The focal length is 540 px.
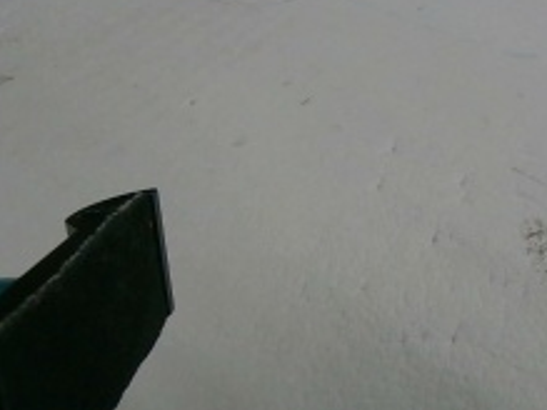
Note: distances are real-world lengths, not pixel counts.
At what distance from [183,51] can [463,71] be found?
12.2 cm

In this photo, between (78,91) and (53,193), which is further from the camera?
(78,91)

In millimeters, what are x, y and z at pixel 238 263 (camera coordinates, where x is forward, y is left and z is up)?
(169, 10, -18)

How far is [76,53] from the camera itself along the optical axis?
0.251m

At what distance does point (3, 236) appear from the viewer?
18.6cm

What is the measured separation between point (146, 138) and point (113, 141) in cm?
1.1

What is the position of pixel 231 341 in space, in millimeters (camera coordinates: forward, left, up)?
(153, 11, -37)

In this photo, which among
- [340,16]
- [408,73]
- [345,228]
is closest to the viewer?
[345,228]

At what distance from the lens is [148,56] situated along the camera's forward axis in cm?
24.4

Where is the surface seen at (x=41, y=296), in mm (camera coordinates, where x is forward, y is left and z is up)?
(67, 26, -10)

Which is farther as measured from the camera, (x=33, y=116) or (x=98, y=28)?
(x=98, y=28)

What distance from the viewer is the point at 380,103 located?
21.0cm

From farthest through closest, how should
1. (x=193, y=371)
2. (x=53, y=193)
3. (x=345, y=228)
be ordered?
(x=53, y=193) → (x=345, y=228) → (x=193, y=371)

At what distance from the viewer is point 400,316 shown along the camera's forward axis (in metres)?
0.150

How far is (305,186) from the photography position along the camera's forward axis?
186 millimetres

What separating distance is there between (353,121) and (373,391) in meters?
0.104

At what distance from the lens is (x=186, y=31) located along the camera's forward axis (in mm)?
255

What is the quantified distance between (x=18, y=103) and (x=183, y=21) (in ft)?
0.262

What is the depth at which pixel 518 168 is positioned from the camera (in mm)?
181

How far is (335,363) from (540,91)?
0.467 ft

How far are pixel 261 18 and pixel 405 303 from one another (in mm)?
163

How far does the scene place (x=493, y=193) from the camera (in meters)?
0.175

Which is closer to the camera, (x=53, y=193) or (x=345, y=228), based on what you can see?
(x=345, y=228)
